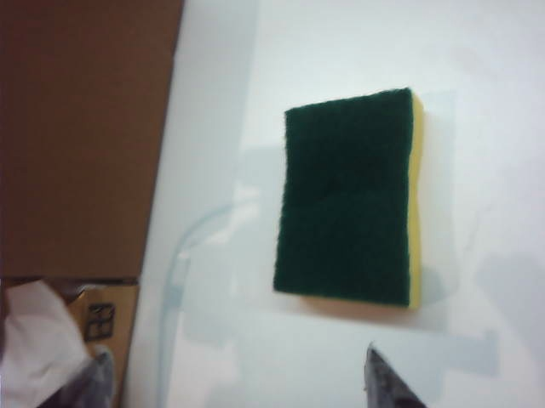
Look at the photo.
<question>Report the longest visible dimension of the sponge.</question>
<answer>10.2 cm</answer>
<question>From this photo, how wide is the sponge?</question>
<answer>6.8 cm</answer>
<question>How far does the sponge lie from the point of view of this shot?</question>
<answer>19.2 cm</answer>
